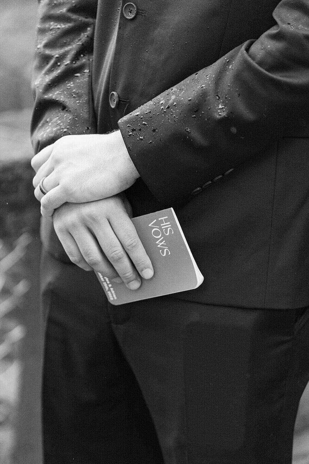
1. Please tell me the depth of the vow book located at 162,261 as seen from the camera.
88.5 centimetres
